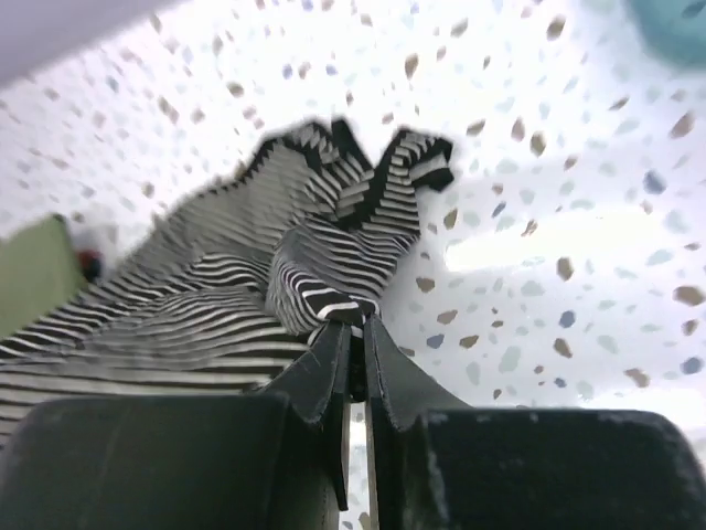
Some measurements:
Find the depth of the spot at (437, 242). Answer in inches. -> 17 inches
Roughly how much farther back than the spot at (611, 250) is the spot at (131, 91), in inches? -> 8 inches
What depth does the camera see the spot at (61, 191) at, in inches? -> 24 inches
